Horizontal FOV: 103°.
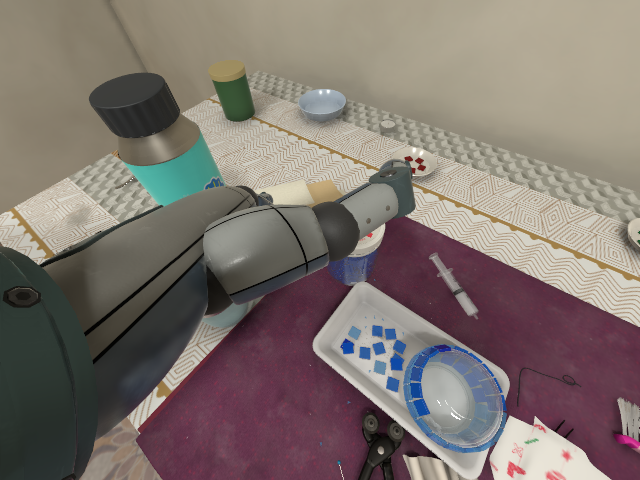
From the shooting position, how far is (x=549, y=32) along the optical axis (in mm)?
497

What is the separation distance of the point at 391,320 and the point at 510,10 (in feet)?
2.127

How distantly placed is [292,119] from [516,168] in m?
0.575

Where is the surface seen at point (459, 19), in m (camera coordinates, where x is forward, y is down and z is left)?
(0.561, -0.484, -0.306)

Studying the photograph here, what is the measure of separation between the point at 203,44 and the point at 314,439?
1.442 meters

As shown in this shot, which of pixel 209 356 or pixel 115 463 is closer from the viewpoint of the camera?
pixel 209 356

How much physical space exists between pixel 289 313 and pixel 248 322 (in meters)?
0.066

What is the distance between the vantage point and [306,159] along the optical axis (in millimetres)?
629

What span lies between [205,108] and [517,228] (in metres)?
0.877

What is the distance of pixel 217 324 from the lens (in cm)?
37.0

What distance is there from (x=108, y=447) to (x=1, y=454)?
1378mm

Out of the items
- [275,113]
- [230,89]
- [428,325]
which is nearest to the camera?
[428,325]

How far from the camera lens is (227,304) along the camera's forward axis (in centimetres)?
8.2

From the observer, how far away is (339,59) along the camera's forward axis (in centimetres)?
78.8

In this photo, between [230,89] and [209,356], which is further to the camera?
[230,89]

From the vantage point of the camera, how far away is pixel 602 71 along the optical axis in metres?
0.490

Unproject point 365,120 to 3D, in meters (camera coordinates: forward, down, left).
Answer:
(0.713, -0.333, -0.127)

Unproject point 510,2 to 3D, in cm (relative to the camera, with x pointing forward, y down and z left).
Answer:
(50.0, -46.5, -37.3)

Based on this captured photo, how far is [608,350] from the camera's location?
14.16 inches

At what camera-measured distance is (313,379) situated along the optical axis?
1.167 ft

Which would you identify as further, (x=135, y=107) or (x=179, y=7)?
(x=179, y=7)

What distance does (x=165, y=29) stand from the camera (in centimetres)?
119.6

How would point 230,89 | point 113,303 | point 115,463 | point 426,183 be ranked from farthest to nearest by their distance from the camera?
point 115,463
point 230,89
point 426,183
point 113,303
